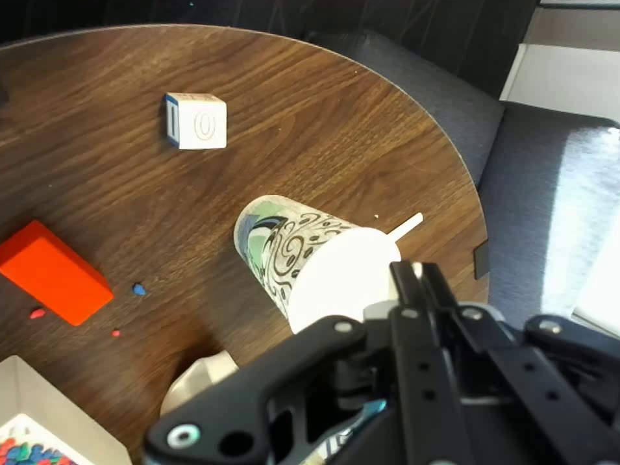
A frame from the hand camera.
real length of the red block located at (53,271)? 2.6 inches or so.
